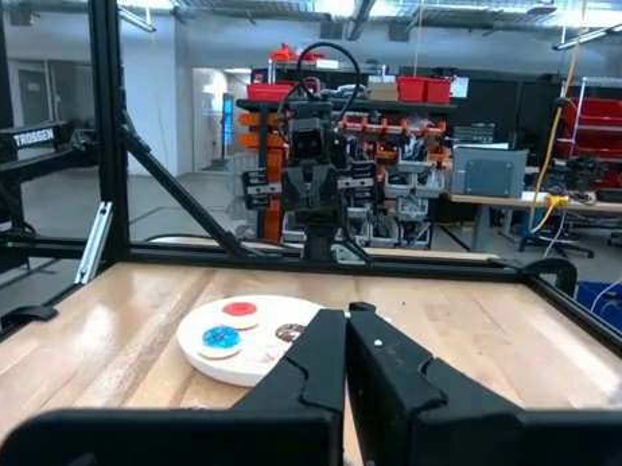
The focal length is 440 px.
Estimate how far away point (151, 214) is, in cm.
350.5
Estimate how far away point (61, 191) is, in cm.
395.1
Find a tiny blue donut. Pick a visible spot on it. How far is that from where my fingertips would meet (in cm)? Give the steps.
Where the fingertips would meet: pixel (343, 319), depth ≈ 10.9 cm
Tiny blue donut: pixel (222, 336), depth ≈ 48.4 cm
Ahead = object depth − fingertip depth = 48.4 − 10.9 = 37.5 cm
Right of the fingertips ≈ -9.8 cm
Down from the fingertips ≈ 8.2 cm
Distance = √(ahead² + right² + down²) = √(37.5² + (-9.8)² + 8.2²) = 39.6 cm
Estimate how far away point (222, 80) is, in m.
4.944
